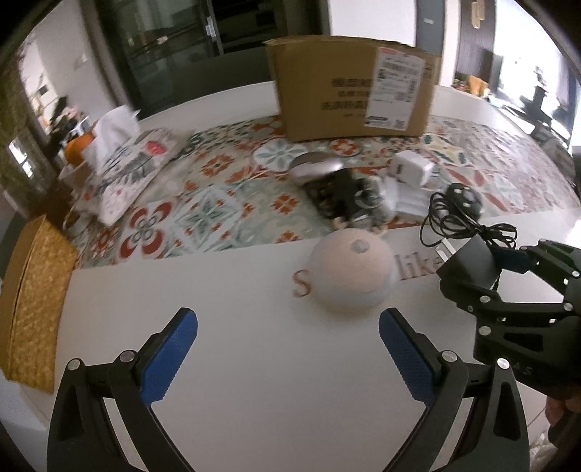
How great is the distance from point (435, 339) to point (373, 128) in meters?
0.287

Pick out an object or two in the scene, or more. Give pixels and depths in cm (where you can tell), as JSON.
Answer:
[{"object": "woven basket", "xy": [29, 302]}, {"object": "floral tissue pouch", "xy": [124, 171], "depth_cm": 25.2}]

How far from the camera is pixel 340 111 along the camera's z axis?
0.841 feet

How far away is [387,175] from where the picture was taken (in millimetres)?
250

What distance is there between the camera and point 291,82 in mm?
217

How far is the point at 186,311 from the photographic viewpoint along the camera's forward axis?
100mm

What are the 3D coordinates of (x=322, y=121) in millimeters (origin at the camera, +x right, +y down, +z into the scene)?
(48, -172, 270)

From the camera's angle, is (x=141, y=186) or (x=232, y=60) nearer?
(x=141, y=186)

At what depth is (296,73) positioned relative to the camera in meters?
0.207

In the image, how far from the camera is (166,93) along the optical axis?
1185 millimetres

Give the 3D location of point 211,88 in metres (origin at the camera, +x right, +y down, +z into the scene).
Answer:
(-0.252, -0.526, 0.570)

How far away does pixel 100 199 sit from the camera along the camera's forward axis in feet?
0.747

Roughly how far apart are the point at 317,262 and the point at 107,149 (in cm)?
35.5

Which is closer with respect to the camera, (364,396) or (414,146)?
(364,396)

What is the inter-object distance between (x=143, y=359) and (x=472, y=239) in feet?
0.727

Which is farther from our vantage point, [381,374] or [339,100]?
[339,100]

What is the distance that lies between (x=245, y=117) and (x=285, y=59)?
22.1 cm

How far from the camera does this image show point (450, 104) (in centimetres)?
40.2
